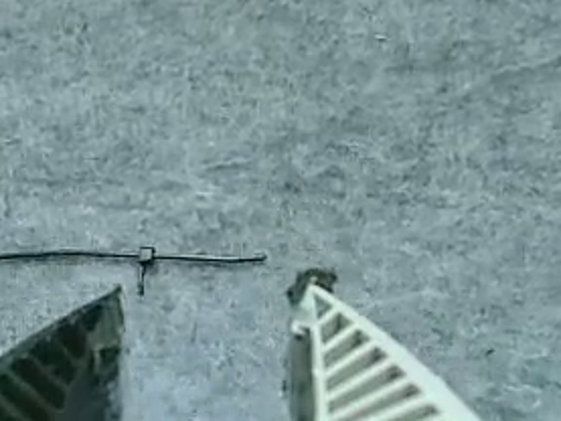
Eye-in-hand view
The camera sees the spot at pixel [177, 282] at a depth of 265 mm.
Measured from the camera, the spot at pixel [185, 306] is 265 mm away.
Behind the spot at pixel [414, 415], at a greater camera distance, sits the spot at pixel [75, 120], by 165 mm.
